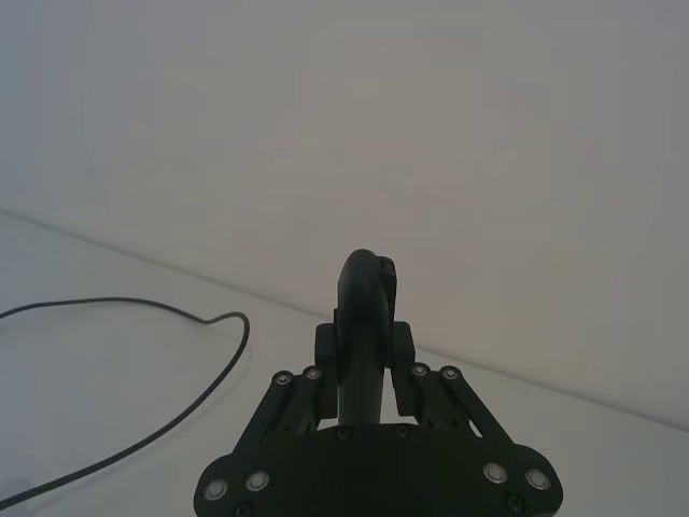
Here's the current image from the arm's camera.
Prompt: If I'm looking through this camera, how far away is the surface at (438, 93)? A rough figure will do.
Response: 38cm

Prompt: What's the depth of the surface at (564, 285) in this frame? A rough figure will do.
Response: 41cm

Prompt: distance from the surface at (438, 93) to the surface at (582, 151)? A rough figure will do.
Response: 13cm

